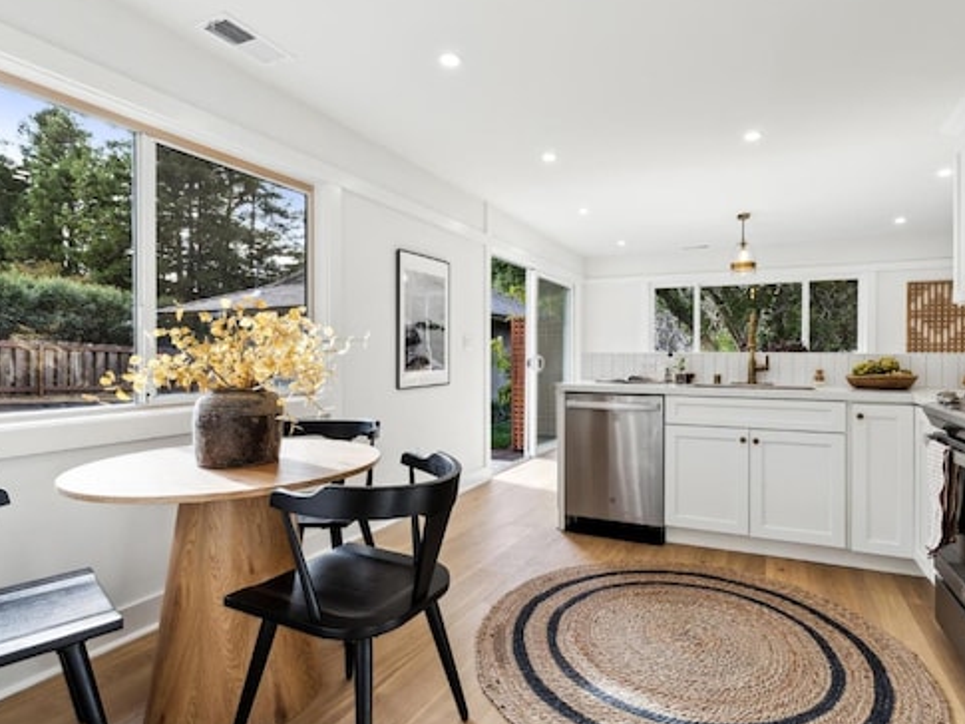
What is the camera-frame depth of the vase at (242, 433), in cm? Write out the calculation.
Edges: (192, 432), (281, 432)
Physical size parallel to the image plane ≈ 28.1 cm
Size in the image = 281 − 192 = 89 px
Focal length ≈ 570 px
Distance = focal length × physical size / size in the image = 570 × 28.1 / 89 = 180.0 cm
